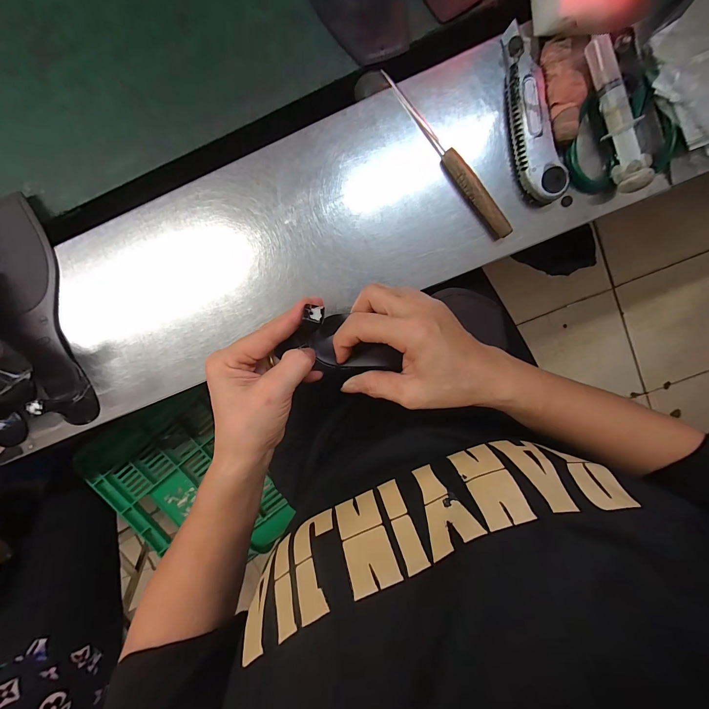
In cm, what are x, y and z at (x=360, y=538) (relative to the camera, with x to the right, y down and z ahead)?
(0.4, 11.3, 19.8)

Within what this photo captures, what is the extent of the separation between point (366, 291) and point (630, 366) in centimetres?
136.3

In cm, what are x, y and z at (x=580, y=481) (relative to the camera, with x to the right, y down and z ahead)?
(13.8, 7.7, 19.6)

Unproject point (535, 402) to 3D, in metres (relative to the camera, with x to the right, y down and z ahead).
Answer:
(0.138, 0.037, 0.246)

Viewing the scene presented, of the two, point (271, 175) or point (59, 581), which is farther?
point (59, 581)

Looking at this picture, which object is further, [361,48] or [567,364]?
[567,364]

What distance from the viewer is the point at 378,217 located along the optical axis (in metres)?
0.335

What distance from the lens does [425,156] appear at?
32.6cm

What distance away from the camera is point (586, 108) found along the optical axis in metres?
0.311

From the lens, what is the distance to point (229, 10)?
339 mm

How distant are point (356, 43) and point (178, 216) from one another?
0.839 feet

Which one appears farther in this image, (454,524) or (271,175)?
(271,175)

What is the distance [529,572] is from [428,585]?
5.2 centimetres

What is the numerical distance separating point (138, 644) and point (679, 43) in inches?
27.34

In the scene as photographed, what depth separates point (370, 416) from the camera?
0.362 metres

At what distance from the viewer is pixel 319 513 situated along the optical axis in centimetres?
22.4

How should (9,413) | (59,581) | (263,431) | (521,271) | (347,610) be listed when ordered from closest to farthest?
(347,610) → (263,431) → (9,413) → (59,581) → (521,271)

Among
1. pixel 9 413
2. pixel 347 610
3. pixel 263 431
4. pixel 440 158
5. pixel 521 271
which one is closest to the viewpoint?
pixel 347 610

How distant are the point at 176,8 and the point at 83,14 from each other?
0.097 m

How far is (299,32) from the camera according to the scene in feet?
1.097

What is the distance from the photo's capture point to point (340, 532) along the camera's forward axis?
0.670ft

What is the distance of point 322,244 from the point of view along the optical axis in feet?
1.116

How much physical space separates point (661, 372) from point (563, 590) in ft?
4.784
